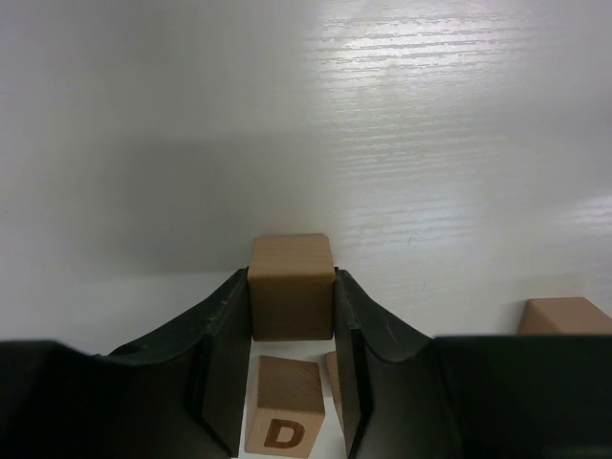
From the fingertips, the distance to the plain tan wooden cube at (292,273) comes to 2.6 centimetres.
